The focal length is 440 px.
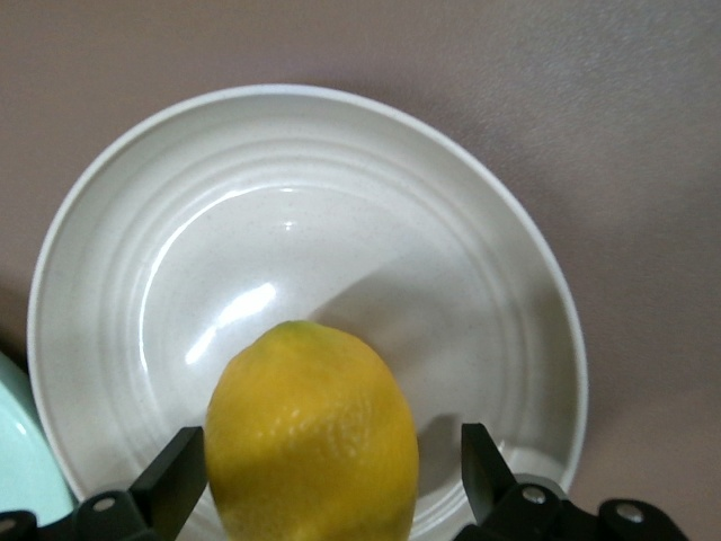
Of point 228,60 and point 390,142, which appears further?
point 228,60

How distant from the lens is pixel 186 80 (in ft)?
0.527

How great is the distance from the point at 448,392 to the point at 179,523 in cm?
9.4

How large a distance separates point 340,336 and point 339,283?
3.0cm

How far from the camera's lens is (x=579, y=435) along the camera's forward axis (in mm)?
129

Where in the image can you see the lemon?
[312, 435]

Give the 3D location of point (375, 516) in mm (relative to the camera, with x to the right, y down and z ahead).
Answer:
(3, 62, 110)

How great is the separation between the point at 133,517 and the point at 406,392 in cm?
9.1

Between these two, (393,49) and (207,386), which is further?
(207,386)

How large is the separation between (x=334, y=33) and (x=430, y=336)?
110 millimetres

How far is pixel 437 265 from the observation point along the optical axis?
0.484 ft

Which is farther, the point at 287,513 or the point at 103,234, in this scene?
the point at 103,234

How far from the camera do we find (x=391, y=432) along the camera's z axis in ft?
0.384

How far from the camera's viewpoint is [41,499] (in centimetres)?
19.3

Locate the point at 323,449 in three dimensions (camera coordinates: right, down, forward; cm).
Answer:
(-1.0, 4.4, 10.7)

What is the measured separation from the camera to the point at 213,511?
18.0cm

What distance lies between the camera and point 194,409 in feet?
0.582

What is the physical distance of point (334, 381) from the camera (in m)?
0.114
